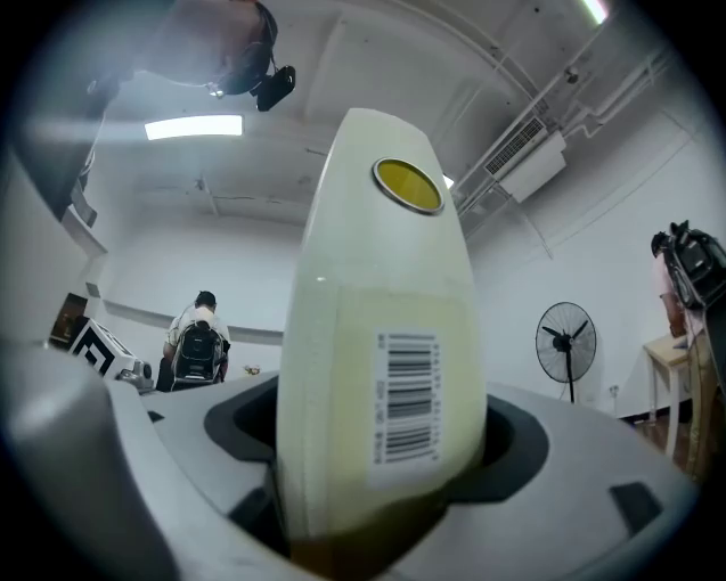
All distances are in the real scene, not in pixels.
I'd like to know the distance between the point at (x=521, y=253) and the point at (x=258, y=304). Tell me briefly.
Close to 3.43 meters.

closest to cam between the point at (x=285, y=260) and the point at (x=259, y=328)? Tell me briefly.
The point at (x=259, y=328) is closer to the camera.

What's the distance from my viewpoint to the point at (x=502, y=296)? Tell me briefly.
The depth is 2.04 meters.

